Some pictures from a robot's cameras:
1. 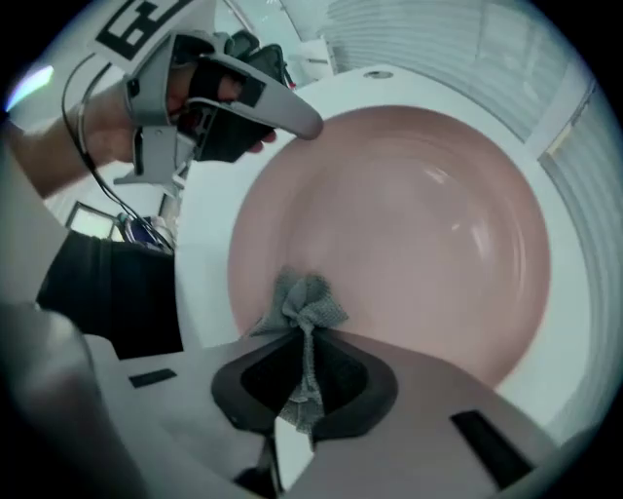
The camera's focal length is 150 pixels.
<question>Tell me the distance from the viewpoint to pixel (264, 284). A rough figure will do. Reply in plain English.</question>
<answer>From the lens, pixel (264, 284) is about 122 mm away.</answer>
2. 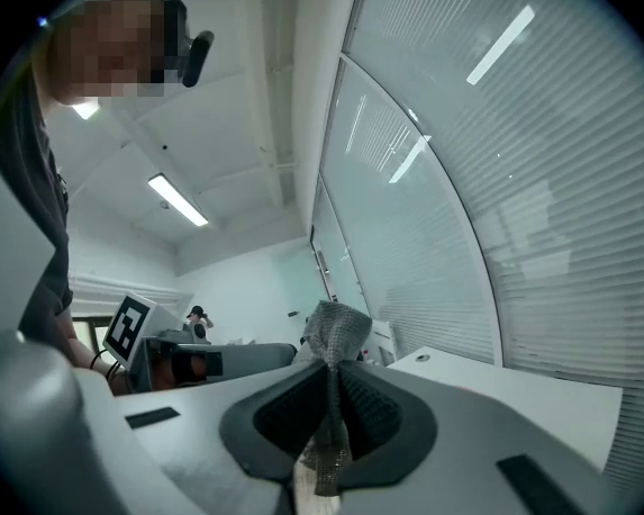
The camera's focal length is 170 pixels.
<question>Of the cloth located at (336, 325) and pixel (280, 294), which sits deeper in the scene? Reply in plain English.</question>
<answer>Of the cloth located at (336, 325) and pixel (280, 294), the one farther from the camera is pixel (280, 294).</answer>
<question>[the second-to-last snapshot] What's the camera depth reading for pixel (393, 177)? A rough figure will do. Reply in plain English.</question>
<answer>Pixel (393, 177) sits 106 mm from the camera.</answer>
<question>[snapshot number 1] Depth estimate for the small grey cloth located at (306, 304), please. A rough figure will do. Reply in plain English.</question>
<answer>Looking through the camera, the small grey cloth located at (306, 304) is about 117 mm away.</answer>
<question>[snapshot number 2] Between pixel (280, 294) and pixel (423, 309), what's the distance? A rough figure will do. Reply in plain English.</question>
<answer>The straight-line distance between pixel (280, 294) and pixel (423, 309) is 2756 mm.</answer>
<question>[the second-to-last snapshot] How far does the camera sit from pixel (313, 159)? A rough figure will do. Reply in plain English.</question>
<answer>The estimated depth of pixel (313, 159) from the camera is 117 mm.</answer>
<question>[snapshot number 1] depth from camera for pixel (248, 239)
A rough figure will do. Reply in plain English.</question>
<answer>The distance between the lens and pixel (248, 239) is 123 mm.</answer>
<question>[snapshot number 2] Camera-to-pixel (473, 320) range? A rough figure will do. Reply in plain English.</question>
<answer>Pixel (473, 320) appears at a camera distance of 438 mm.</answer>
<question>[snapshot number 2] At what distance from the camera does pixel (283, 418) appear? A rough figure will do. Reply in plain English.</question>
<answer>Pixel (283, 418) has a depth from the camera of 57 mm.</answer>
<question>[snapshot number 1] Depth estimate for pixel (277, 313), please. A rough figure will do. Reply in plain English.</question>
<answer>The distance from the camera to pixel (277, 313) comes out to 113 mm.</answer>
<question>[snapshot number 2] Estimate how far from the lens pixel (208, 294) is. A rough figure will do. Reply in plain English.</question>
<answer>Looking through the camera, pixel (208, 294) is about 2989 mm away.</answer>
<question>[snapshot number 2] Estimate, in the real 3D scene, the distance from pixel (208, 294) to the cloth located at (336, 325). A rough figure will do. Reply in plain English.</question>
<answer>Between pixel (208, 294) and the cloth located at (336, 325), the distance is 3714 mm.</answer>
